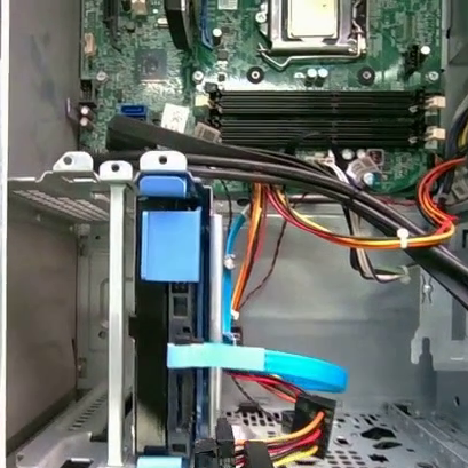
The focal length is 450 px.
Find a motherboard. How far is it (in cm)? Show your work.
Location: (311, 79)
Opposite edges: (80, 97), (441, 97)
Size in pixels = 441 - 80 = 361 px
Real size ≈ 23.6 cm
Distance = focal length · real size / size in pixels = 450 · 23.6 / 361 = 29.4 cm
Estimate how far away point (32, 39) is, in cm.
23.6
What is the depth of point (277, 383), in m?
0.22
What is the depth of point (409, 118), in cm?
30.0
